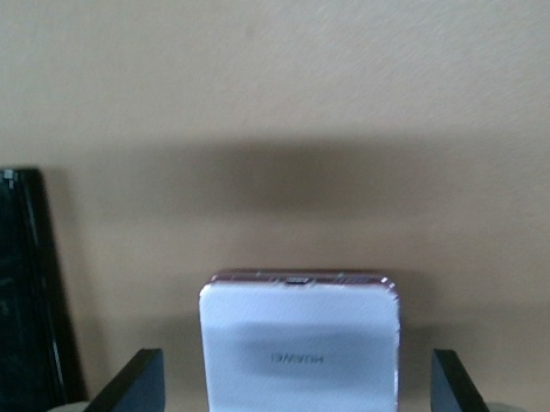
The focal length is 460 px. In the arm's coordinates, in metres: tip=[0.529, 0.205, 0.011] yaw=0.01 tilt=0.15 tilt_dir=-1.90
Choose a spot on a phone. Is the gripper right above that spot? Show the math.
Phone: pixel (301, 344)
Going straight down, the gripper lands at: (299, 351)
Gap right in the picture ≈ 0.000 m
Gap up in the picture ≈ 0.002 m
Picture right, in the arm's axes = (cos(yaw), sin(yaw)) = (cos(0.01), sin(0.01)) = (1.000, 0.010)
Picture up, in the arm's axes = (-sin(yaw), cos(yaw)) = (-0.010, 1.000)
Move = gap right × picture right + gap up × picture up = 0.000 × (1.000, 0.010) + 0.002 × (-0.010, 1.000) = (0.000, 0.002) m
New position = tip + move = (0.529, 0.205) + (0.000, 0.002) = (0.529, 0.207) m
Distance to move = √(0.000² + 0.002²) = 0.002 m
Lined up (within 0.02 m)? 0.002 < 0.02, so yes
